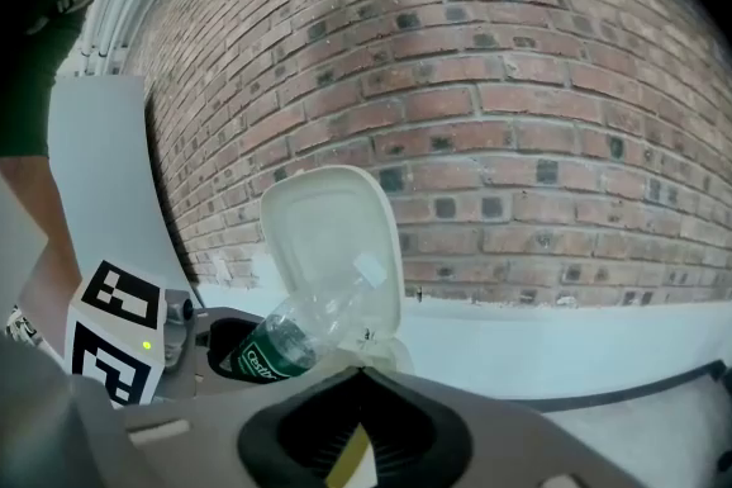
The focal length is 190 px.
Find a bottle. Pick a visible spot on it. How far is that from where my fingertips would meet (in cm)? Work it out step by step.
Where the fingertips would meet: at (351, 364), depth ~ 10.7 cm
Bottle: at (312, 322), depth ~ 14.5 cm
Forward = object depth - fingertip depth = 14.5 - 10.7 = 3.8 cm
Right of the fingertips ~ -3.4 cm
Down from the fingertips ~ -1.5 cm
Straight-line distance = sqrt(forward**2 + right**2 + down**2) = sqrt(3.8**2 + (-3.4)**2 + (-1.5)**2) = 5.3 cm
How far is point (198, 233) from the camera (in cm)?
64.8
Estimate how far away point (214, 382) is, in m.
0.101
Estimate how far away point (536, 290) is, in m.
0.304
